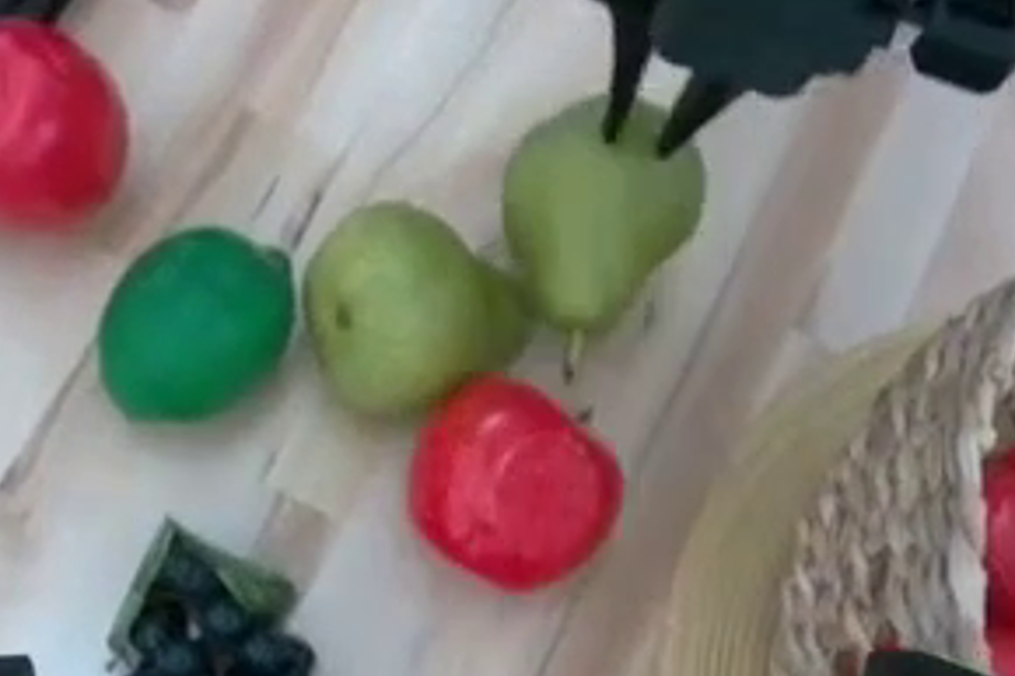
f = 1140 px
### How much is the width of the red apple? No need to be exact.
3 in

